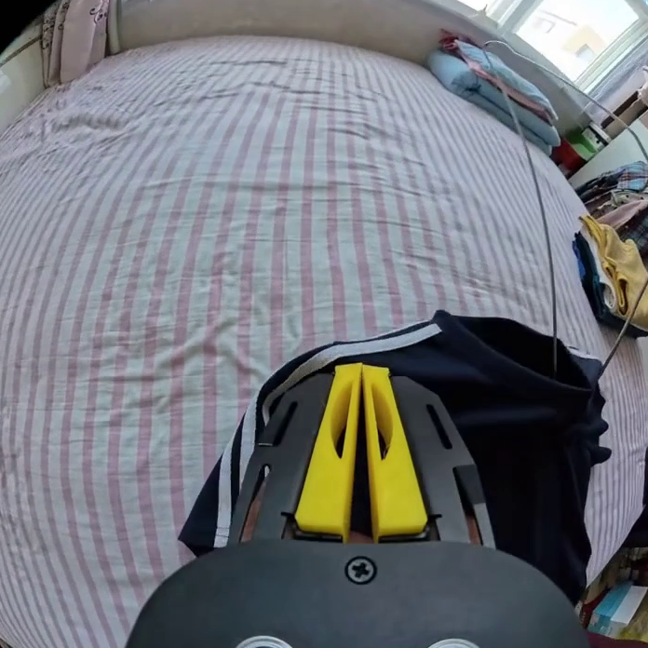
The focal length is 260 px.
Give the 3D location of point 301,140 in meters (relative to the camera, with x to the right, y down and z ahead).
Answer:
(-0.043, -0.295, 0.371)

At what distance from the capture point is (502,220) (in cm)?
40.3

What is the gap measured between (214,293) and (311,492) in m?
0.234

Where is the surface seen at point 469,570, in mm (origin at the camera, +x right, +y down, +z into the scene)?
(30, 51, 33)

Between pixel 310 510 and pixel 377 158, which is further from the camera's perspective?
pixel 377 158

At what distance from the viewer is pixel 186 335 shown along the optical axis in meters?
0.235

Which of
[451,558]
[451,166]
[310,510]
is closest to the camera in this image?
[451,558]

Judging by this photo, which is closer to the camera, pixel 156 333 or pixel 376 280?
pixel 156 333

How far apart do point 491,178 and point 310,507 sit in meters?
0.655

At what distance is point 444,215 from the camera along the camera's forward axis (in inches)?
14.20

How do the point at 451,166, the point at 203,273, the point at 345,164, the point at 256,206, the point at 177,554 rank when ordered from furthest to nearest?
the point at 451,166 → the point at 345,164 → the point at 256,206 → the point at 203,273 → the point at 177,554

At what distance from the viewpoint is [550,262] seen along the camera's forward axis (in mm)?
403

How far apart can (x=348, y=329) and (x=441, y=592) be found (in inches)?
9.41

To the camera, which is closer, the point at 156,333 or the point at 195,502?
the point at 195,502

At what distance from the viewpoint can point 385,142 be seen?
0.408 m

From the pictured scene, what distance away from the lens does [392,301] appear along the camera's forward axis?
28.5 centimetres

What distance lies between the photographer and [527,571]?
28 mm

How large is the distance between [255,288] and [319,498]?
233 millimetres

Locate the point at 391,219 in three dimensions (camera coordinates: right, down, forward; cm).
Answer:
(8.6, -14.2, 33.3)

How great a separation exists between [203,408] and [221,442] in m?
0.034

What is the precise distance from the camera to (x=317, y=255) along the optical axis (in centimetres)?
29.4

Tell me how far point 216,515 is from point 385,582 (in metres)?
0.190

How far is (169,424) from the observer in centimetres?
20.3
